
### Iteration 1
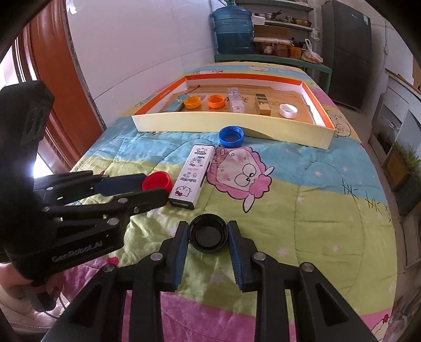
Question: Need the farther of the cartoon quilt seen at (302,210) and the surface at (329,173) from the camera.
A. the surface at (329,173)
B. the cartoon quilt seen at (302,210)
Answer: A. the surface at (329,173)


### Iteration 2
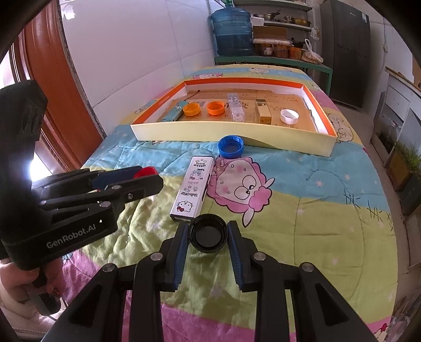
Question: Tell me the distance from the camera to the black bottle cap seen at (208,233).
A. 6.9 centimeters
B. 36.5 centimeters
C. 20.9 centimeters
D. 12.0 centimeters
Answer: D. 12.0 centimeters

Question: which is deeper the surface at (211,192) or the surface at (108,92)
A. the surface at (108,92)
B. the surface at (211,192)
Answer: A. the surface at (108,92)

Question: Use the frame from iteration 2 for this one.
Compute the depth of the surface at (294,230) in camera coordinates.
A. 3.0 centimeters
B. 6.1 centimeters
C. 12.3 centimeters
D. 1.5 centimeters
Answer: C. 12.3 centimeters

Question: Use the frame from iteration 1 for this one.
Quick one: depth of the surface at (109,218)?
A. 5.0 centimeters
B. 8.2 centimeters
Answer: B. 8.2 centimeters

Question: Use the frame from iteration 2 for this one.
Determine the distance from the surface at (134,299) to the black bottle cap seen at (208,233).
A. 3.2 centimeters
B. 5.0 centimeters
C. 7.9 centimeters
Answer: C. 7.9 centimeters

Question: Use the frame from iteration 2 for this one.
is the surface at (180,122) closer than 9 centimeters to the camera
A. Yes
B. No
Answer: B. No

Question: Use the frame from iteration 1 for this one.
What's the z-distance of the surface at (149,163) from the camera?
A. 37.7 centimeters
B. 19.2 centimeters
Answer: B. 19.2 centimeters

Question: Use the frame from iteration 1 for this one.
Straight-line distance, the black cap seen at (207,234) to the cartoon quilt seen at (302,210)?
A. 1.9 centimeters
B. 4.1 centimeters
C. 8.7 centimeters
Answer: C. 8.7 centimeters

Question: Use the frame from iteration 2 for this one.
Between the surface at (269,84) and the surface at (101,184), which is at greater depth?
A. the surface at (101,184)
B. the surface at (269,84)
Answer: B. the surface at (269,84)

